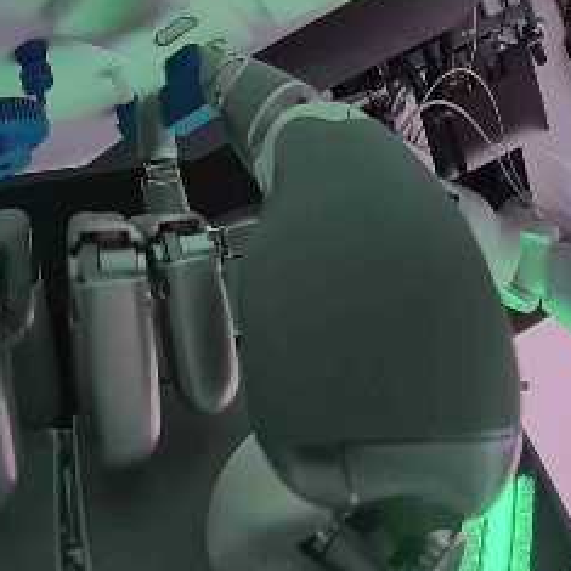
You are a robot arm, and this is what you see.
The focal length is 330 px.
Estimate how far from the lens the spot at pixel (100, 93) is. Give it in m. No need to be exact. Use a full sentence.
The distance from the camera to the spot at pixel (100, 93) is 0.16 m.

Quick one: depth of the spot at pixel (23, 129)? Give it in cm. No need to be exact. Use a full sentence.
Looking through the camera, the spot at pixel (23, 129) is about 13 cm away.

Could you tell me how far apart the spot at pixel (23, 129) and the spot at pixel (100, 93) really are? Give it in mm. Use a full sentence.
As the crow flies, the spot at pixel (23, 129) to the spot at pixel (100, 93) is 55 mm.

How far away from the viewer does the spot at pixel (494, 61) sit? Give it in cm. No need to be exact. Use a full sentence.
The spot at pixel (494, 61) appears at a camera distance of 108 cm.

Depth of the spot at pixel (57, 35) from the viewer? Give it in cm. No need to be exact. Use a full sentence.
The z-distance from the camera to the spot at pixel (57, 35) is 9 cm.

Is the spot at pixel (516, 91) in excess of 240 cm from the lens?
No.

